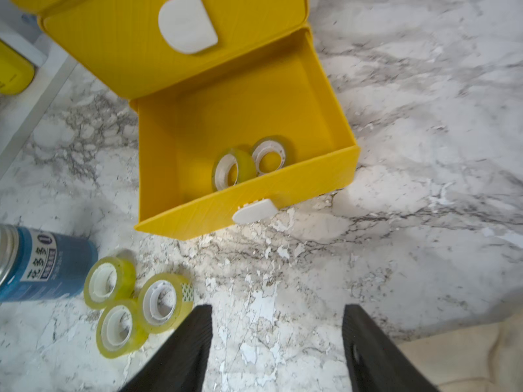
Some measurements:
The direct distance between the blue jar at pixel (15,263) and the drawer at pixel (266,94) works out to 28.4 cm.
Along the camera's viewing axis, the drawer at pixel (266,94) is 26.6 cm out.
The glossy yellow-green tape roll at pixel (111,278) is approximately 5.2 cm in width.
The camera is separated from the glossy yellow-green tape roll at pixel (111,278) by 24.3 cm.
